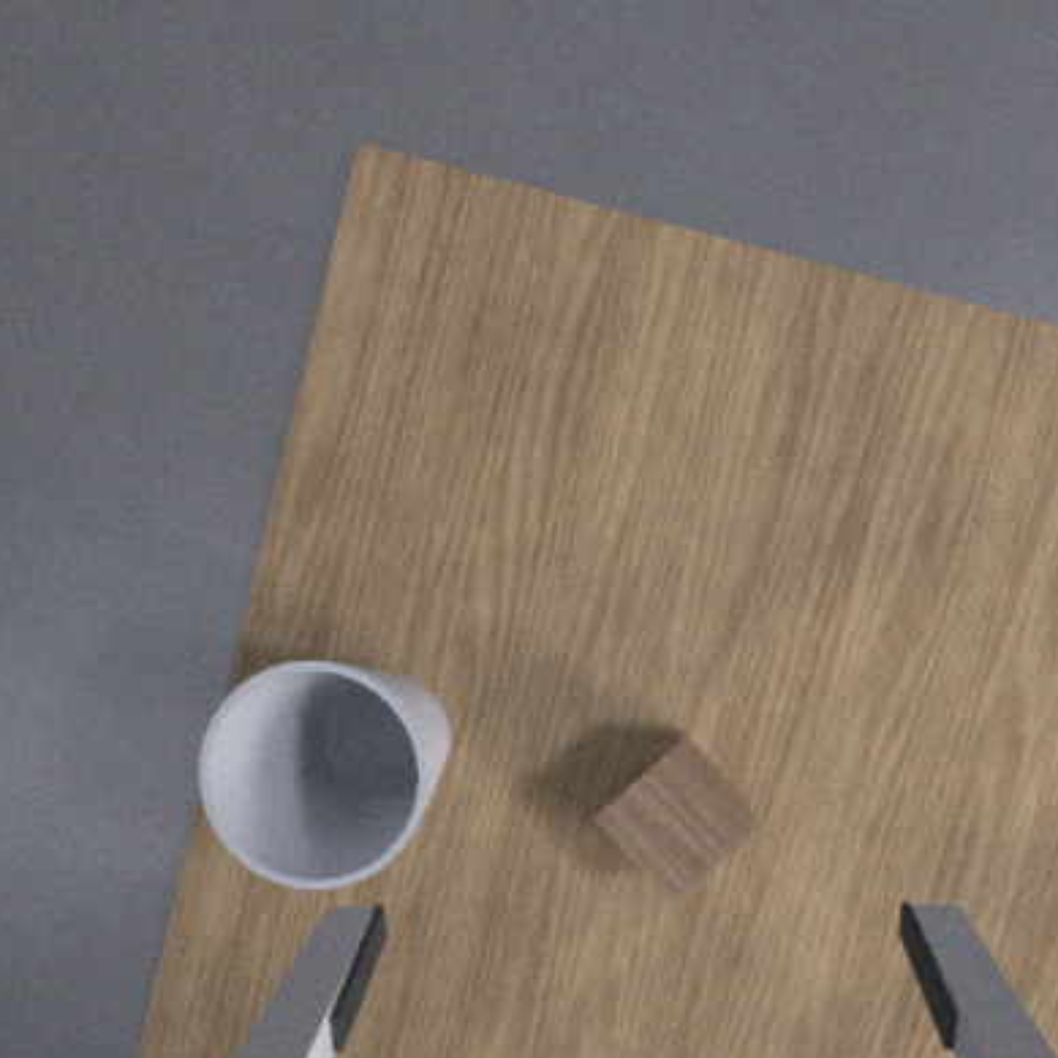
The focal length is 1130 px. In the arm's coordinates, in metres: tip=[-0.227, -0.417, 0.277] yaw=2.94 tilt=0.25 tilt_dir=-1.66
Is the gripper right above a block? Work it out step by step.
Block: at (675, 814)
Where the gripper would land: (664, 699)
Gap right in the picture ≈ 0.003 m
Gap up in the picture ≈ -0.037 m
Picture right, in the arm's axes = (cos(yaw), sin(yaw)) = (cos(2.94), sin(2.94)) = (-0.980, 0.200)
Picture up, in the arm's axes = (-sin(yaw), cos(yaw)) = (-0.200, -0.980)
Move = gap right × picture right + gap up × picture up = 0.003 × (-0.980, 0.200) + (-0.037) × (-0.200, -0.980) = (0.004, 0.037) m
New position = tip + move = (-0.227, -0.417) + (0.004, 0.037) = (-0.223, -0.380) m
Distance to move = √(0.004² + 0.037²) = 0.037 m
Lined up (within 0.02 m)? 0.037 ≥ 0.02, so no
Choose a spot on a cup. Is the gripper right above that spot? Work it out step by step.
Cup: at (322, 771)
Where the gripper would land: (664, 699)
Gap right in the picture ≈ -0.133 m
Gap up in the picture ≈ -0.025 m
Picture right, in the arm's axes = (cos(yaw), sin(yaw)) = (cos(2.94), sin(2.94)) = (-0.980, 0.200)
Picture up, in the arm's axes = (-sin(yaw), cos(yaw)) = (-0.200, -0.980)
Move = gap right × picture right + gap up × picture up = -0.133 × (-0.980, 0.200) + (-0.025) × (-0.200, -0.980) = (0.135, -0.002) m
New position = tip + move = (-0.227, -0.417) + (0.135, -0.002) = (-0.092, -0.419) m
Distance to move = √(0.135² + (-0.002)²) = 0.135 m
Lined up (within 0.02 m)? 0.135 ≥ 0.02, so no
